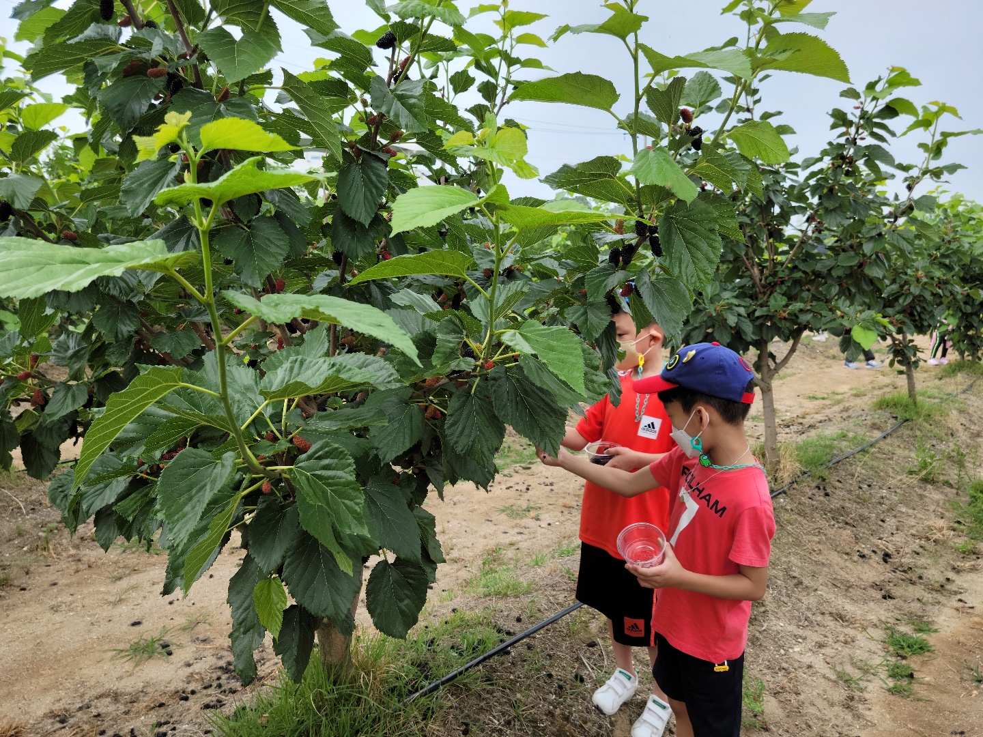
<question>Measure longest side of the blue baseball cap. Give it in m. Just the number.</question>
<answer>0.23</answer>
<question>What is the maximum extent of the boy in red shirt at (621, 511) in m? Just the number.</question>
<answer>1.04</answer>
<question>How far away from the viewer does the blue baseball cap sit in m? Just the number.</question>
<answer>1.35</answer>
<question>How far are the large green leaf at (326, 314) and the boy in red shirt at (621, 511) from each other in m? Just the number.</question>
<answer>1.29</answer>
